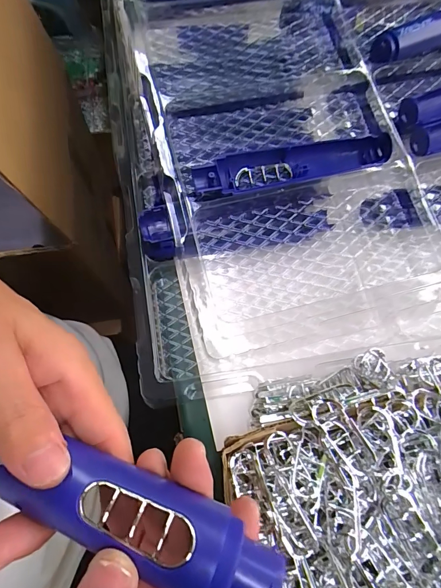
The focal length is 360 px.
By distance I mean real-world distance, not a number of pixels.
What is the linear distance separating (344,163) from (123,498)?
12.27 inches

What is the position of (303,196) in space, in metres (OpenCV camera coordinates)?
(0.074, -0.087, 0.325)

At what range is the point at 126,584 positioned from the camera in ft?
0.44

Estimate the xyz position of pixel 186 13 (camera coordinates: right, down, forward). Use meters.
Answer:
(-0.034, -0.274, 0.359)

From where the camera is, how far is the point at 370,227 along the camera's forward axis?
0.32m

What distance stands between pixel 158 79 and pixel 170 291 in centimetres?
20.3

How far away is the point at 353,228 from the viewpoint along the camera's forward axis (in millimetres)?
323

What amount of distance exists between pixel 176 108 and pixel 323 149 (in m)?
0.14

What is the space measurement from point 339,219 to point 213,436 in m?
0.22

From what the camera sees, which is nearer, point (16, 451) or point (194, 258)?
point (16, 451)

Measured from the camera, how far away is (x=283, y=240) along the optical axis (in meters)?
0.32

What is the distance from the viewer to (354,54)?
372 mm

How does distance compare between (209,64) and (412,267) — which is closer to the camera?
(412,267)

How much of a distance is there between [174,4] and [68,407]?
37.4cm

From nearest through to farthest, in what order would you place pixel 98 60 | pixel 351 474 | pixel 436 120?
pixel 351 474 < pixel 436 120 < pixel 98 60

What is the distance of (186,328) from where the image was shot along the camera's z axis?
0.32 meters

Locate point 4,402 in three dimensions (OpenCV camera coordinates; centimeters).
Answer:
(-8.6, 4.4, 14.0)

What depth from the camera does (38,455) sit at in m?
0.14

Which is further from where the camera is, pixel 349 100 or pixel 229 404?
pixel 349 100

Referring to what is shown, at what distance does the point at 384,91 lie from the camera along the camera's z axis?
0.36 m

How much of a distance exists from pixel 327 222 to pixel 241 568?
0.27m

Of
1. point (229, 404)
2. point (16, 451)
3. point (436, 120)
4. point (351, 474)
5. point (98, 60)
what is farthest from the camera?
point (98, 60)

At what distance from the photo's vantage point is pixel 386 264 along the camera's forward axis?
31.6 centimetres
